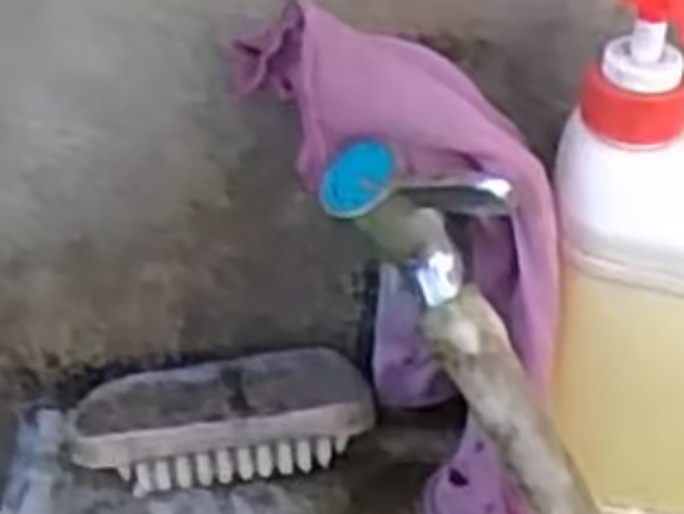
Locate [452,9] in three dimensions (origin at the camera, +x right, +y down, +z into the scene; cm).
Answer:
(3.8, -8.6, 54.4)

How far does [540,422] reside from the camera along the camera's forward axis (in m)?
0.491

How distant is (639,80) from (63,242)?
0.836 feet

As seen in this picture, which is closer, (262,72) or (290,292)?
(262,72)

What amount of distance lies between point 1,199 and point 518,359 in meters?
0.232

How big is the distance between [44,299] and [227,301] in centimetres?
7.9

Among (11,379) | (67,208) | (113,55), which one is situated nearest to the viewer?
(113,55)

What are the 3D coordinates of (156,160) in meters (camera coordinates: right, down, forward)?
(-0.072, -0.037, 0.596)

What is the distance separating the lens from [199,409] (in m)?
0.632

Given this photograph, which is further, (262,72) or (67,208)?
(67,208)

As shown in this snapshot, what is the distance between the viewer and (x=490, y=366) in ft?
1.608

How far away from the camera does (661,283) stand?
503 millimetres

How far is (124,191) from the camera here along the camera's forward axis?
610 millimetres

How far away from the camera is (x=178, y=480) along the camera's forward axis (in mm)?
639

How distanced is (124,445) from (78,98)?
0.446 feet

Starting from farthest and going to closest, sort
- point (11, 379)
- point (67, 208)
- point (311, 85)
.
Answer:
point (11, 379) → point (67, 208) → point (311, 85)

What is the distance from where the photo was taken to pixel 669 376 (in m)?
0.525

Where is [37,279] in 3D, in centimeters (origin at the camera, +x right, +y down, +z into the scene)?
(-12.8, 0.9, 64.8)

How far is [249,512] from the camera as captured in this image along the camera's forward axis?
0.630m

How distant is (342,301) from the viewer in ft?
2.139

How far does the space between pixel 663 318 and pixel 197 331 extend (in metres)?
0.229

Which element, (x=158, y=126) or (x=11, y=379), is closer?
(x=158, y=126)

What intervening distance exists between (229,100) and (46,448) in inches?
6.98
